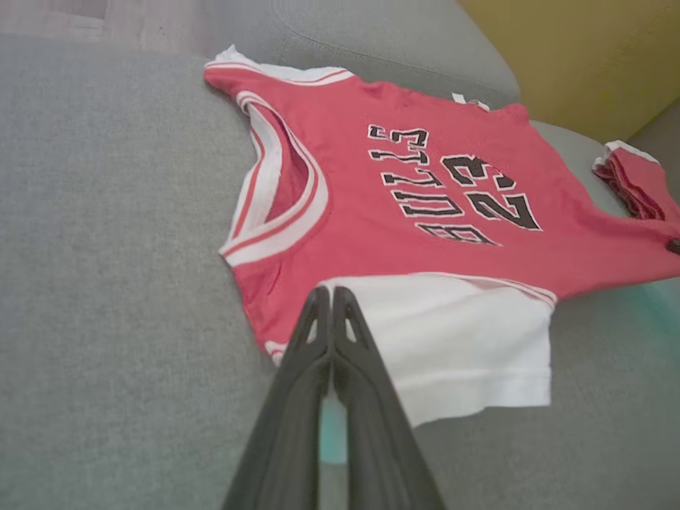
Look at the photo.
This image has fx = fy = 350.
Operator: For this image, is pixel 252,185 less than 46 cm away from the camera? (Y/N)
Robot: Y.
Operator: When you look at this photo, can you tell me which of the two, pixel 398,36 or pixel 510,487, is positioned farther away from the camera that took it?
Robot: Farther: pixel 398,36
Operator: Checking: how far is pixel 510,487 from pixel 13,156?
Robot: Just about 34.3 cm.
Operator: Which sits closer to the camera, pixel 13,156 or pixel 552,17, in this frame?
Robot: pixel 13,156
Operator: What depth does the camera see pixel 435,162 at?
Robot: 32.5 cm.
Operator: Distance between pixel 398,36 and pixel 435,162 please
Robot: Roughly 37.7 cm in a straight line.
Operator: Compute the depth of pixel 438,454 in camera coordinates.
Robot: Estimated at 18.5 cm.
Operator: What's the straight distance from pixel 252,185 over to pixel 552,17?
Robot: Approximately 83.1 cm.
